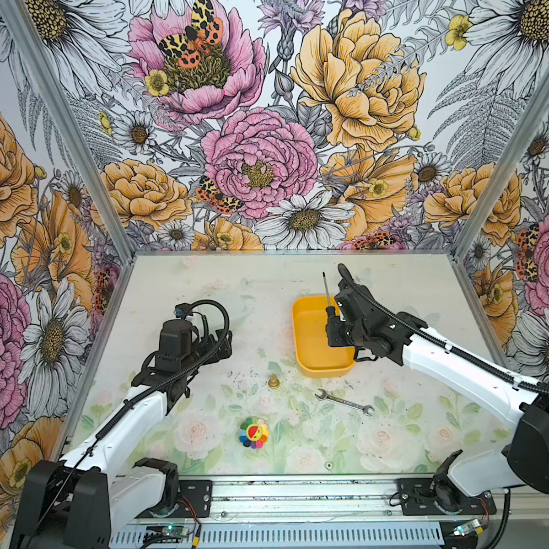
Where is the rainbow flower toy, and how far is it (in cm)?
(255, 431), 83.4 cm
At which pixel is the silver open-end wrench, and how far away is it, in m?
(324, 395), 0.903 m
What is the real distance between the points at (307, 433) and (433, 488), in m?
0.292
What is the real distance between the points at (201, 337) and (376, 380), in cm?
48.6
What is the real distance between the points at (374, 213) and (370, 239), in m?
0.122
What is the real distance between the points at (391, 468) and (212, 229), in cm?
88.7
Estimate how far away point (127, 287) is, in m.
1.138
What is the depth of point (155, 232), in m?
1.212
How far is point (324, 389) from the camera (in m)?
0.917
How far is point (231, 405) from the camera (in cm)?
89.3
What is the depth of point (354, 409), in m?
0.884
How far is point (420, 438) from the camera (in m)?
0.844
